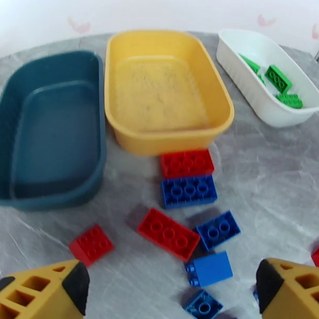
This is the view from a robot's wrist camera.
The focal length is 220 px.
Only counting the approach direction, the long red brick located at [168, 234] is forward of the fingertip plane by 116 millimetres.
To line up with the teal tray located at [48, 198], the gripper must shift left.
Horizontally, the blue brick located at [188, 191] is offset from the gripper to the right.
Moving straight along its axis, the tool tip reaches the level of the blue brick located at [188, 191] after 163 millimetres.
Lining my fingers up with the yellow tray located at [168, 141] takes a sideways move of 7 millimetres to the left.
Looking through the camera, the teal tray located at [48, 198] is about 182 millimetres away.
